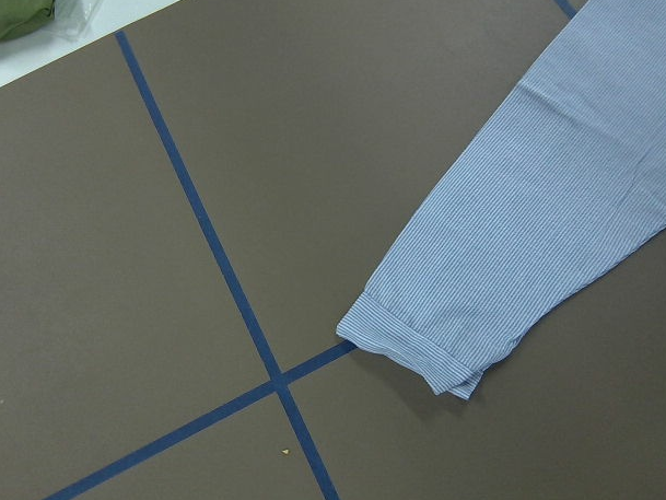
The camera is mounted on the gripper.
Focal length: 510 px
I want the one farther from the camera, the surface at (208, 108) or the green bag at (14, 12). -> Farther: the green bag at (14, 12)
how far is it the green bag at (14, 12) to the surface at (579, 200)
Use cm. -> Approximately 66.6 centimetres.
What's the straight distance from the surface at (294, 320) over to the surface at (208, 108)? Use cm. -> roughly 22.4 centimetres
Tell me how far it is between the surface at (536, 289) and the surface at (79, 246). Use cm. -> roughly 40.0 centimetres
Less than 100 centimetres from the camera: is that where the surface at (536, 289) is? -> Yes
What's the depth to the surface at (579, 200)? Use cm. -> Roughly 43.6 centimetres.
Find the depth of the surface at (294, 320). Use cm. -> Roughly 42.7 centimetres.
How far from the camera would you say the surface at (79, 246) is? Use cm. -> It's 46.1 centimetres away.
